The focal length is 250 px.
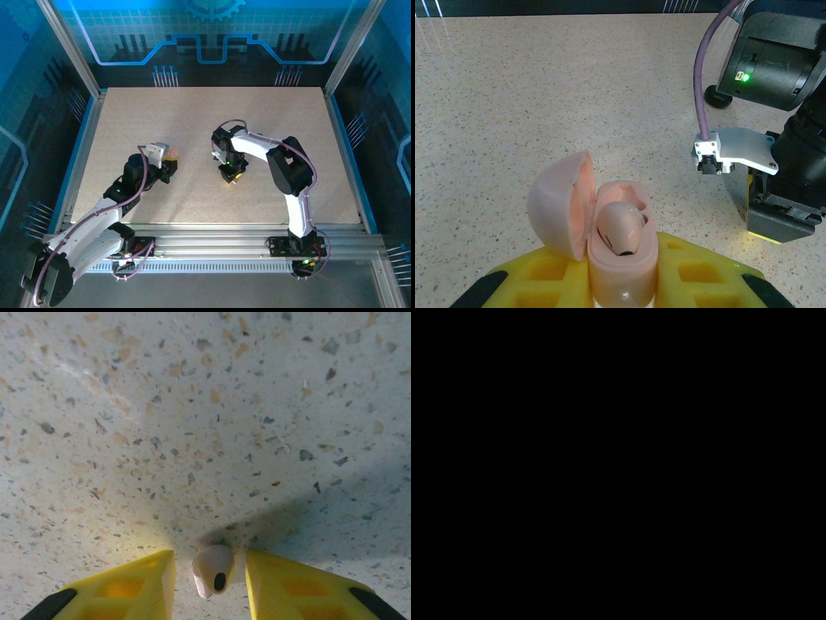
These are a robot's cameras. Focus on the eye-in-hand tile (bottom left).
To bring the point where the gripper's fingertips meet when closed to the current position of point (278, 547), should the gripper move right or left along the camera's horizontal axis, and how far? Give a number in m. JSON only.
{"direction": "right", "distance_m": 0.024}

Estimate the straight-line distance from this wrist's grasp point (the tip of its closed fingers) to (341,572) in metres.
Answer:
0.050

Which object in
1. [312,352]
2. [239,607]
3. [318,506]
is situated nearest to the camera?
[312,352]

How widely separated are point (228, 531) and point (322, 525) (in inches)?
1.19

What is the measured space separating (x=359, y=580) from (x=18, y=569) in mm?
144

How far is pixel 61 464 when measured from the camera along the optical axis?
76mm

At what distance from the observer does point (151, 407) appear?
2.48 inches

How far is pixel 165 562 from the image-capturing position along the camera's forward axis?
78 mm

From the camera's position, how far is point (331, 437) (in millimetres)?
63

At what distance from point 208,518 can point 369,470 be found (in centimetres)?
4.9

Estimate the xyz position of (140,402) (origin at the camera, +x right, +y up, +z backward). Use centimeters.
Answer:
(-1.6, 1.6, -6.3)

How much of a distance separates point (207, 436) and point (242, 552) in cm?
4.9

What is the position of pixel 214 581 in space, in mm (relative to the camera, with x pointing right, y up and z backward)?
(3, -38, -84)

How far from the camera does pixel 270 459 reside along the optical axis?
0.225 ft

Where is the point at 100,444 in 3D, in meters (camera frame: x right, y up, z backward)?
(-0.030, 0.007, -0.071)

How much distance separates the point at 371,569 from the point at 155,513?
3.21 inches

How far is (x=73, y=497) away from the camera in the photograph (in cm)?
8.3

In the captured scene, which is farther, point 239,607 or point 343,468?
point 239,607

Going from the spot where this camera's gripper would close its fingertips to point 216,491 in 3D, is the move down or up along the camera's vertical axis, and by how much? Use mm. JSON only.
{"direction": "up", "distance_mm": 28}

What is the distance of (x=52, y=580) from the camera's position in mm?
114

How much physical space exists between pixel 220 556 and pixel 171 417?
5.1 cm

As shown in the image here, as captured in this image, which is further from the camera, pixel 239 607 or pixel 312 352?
pixel 239 607

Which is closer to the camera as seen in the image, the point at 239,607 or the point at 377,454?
the point at 377,454

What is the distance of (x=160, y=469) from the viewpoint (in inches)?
2.89

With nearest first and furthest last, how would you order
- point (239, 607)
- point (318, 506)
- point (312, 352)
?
point (312, 352), point (318, 506), point (239, 607)

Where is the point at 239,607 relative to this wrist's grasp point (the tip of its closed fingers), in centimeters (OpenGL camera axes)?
(1.4, -2.9, -2.1)

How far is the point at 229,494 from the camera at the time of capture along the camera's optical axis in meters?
0.077
